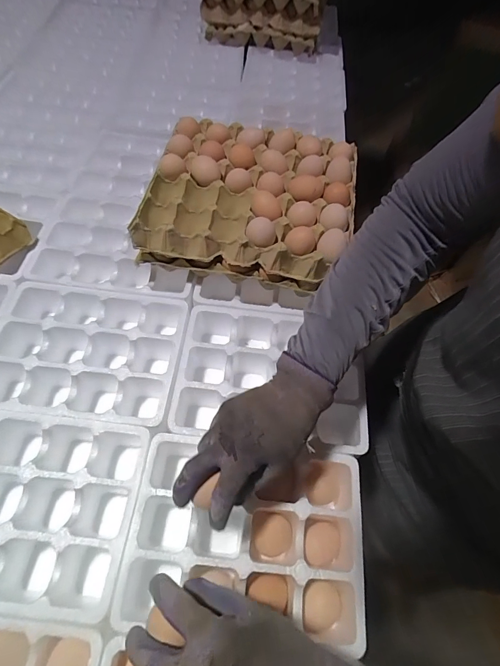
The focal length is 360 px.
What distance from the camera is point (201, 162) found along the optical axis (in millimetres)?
536

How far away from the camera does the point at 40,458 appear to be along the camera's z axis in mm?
415

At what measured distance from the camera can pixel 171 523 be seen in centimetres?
43.1

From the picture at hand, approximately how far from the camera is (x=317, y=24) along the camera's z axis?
0.828m

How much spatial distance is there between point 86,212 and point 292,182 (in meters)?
0.340

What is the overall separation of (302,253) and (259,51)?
26.90 inches

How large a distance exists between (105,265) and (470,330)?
0.505 metres

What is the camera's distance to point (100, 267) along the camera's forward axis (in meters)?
0.576

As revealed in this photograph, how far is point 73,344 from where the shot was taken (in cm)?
53.3

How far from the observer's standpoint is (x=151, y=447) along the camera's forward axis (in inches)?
16.45

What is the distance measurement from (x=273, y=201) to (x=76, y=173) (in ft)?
1.215

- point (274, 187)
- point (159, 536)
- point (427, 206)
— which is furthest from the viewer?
point (274, 187)

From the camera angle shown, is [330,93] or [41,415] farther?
[330,93]

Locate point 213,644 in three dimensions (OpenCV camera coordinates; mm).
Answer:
(-25, 210, 245)

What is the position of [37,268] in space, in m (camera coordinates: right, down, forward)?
(-0.326, -0.099, 0.559)

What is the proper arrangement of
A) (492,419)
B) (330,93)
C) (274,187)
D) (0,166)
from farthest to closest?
(330,93) > (0,166) > (274,187) > (492,419)

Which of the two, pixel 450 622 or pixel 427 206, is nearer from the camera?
pixel 427 206

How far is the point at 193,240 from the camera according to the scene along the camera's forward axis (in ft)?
1.577

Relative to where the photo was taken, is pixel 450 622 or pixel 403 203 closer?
pixel 403 203

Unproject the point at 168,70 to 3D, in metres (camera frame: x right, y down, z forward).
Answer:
(-0.186, -0.599, 0.831)

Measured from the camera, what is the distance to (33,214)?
595 millimetres

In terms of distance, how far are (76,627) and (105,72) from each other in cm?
104.1

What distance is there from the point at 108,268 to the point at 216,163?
0.234 metres
